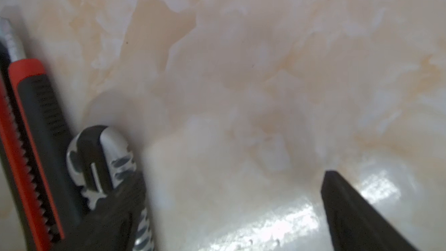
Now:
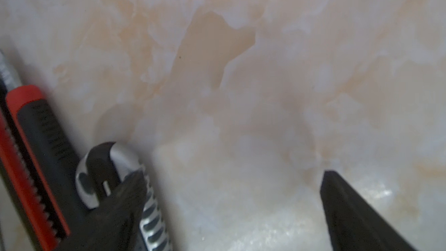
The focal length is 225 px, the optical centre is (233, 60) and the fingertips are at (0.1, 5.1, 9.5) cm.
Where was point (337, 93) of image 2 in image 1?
[276, 70]
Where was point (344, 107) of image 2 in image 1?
[283, 83]
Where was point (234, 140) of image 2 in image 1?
[182, 121]
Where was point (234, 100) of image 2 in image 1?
[180, 81]
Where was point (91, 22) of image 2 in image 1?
[44, 13]
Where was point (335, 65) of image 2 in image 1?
[273, 43]
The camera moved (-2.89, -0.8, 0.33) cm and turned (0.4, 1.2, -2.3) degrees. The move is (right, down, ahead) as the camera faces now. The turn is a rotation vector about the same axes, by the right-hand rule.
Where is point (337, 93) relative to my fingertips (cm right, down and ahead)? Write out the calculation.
Same point in image 1: (276, 70)
Lens distortion: small
Without the rotation = (276, 70) rotated by (-0.4, -1.2, 2.3) degrees = (271, 73)
Parallax in x = 271 - 337 = -66 px
Pixels from centre = 271 - 233 = 38 px
Depth = (focal length · move right - pixels from centre · move ahead) / parallax = (225 · (-2.89) - 38 · 0.33) / (-66) = (-650.25 - 12.54) / (-66) = -662.79 / (-66) = 10.0 cm
Right of the camera = (x - centre x) · depth / focal length = (337 - 233) · 10.0 / 225 = 4.6 cm
Down from the camera = (y - centre y) · depth / focal length = (93 - 60) · 10.0 / 225 = 1.5 cm
From the fingertips = (right, down, depth) - fingertips = (4.6, 1.5, 10.0) - (0.1, 5.1, 9.5) = (4.5, -3.6, 0.5) cm
Between the fingers? no
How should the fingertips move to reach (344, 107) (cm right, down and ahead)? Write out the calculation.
Same point in image 1: (283, 83)
Lens distortion: small
Without the rotation = (283, 83) rotated by (-0.4, -1.2, 2.3) degrees = (277, 86)
Parallax in x = 277 - 344 = -67 px
Pixels from centre = 277 - 233 = 44 px
Depth = (focal length · move right - pixels from centre · move ahead) / parallax = (225 · (-2.89) - 44 · 0.33) / (-67) = (-650.25 - 14.52) / (-67) = -664.77 / (-67) = 9.9 cm
Right of the camera ≈ 4.9 cm
Down from the camera ≈ 1.9 cm
From the fingertips = (right, down, depth) - fingertips = (4.9, 1.9, 9.9) - (0.1, 5.1, 9.5) = (4.8, -3.2, 0.4) cm
Between the fingers? no
